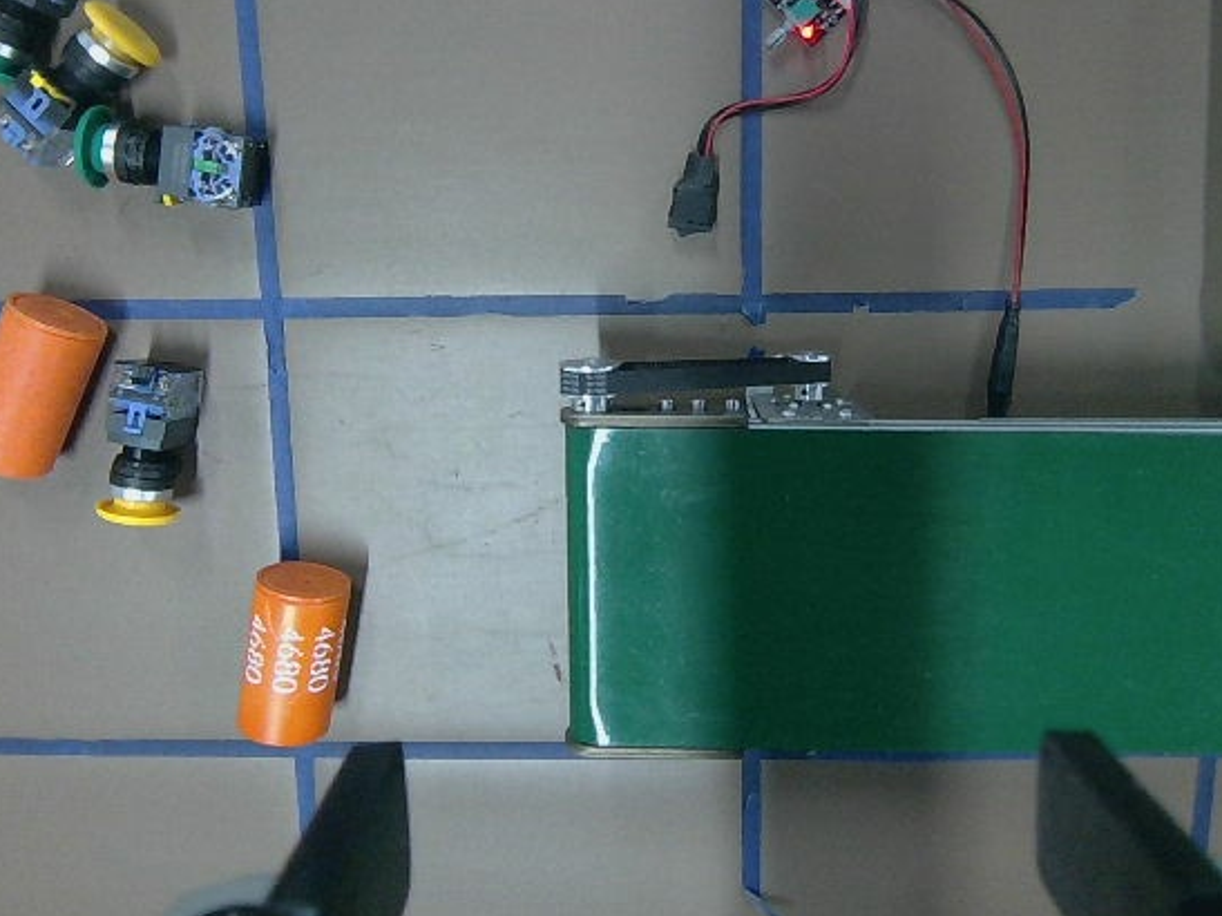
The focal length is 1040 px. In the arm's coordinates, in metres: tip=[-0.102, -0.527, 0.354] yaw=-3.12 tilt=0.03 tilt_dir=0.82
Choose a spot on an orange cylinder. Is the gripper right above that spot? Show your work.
Orange cylinder: at (43, 349)
Where the gripper would land: (680, 432)
Offset right in the picture ≈ -0.299 m
Offset up in the picture ≈ 0.039 m
Picture right, in the arm's axes = (cos(yaw), sin(yaw)) = (cos(-3.12), sin(-3.12)) = (-1.000, -0.022)
Picture up, in the arm's axes = (-sin(yaw), cos(yaw)) = (0.022, -1.000)
Move = offset right · picture right + offset up · picture up = -0.299 · (-1.000, -0.022) + 0.039 · (0.022, -1.000) = (0.300, -0.032) m
New position = tip + move = (-0.102, -0.527) + (0.300, -0.032) = (0.198, -0.559) m
Distance to move = √(0.300² + (-0.032)²) = 0.302 m
Lined up (within 0.02 m)? 0.302 ≥ 0.02, so no
